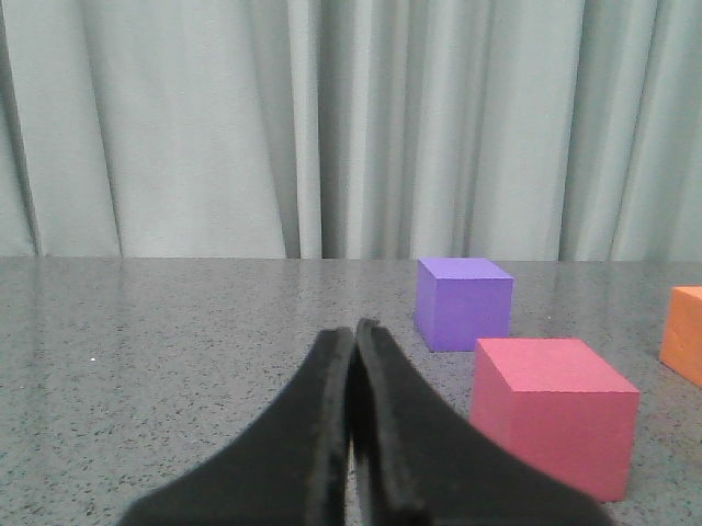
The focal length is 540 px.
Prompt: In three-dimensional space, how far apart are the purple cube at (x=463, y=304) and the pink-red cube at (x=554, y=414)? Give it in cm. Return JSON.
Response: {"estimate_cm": 16.7}

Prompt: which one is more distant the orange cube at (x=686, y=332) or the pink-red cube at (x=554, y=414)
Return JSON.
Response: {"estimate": "orange cube"}

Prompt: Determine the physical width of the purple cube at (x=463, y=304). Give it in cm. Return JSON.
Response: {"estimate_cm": 8.0}

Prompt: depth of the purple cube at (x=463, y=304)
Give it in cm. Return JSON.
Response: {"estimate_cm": 41.1}

